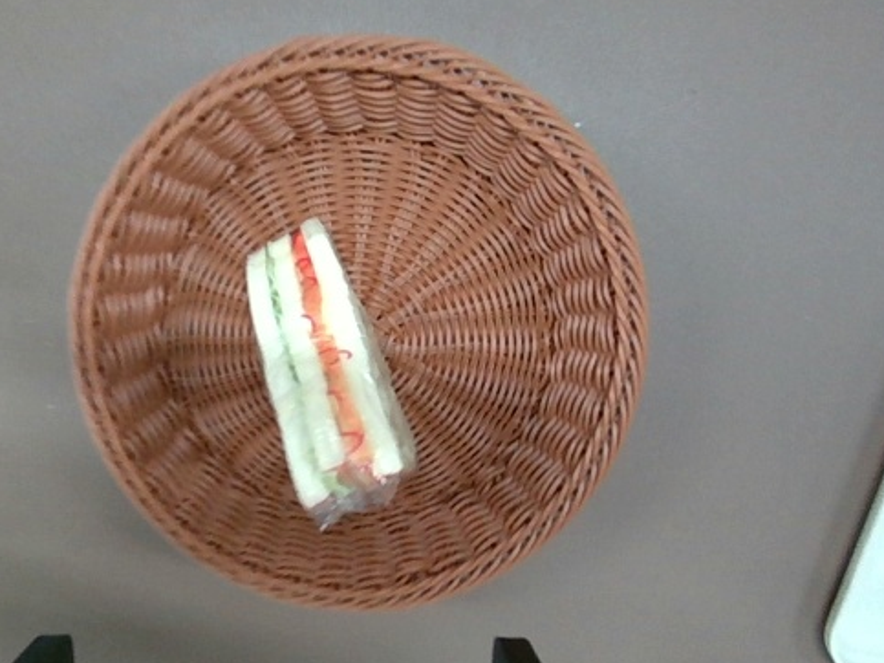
Question: Quick check: width of the basket?
[A] 292 millimetres
[B] 163 millimetres
[C] 91 millimetres
[D] 522 millimetres
Answer: A

Question: Determine the distance from the sandwich at (326, 383) to the basket at (539, 431).
[A] 146 millimetres
[B] 304 millimetres
Answer: A

Question: Determine whether the sandwich or the basket is closer to the camera.
[A] the sandwich
[B] the basket
Answer: A

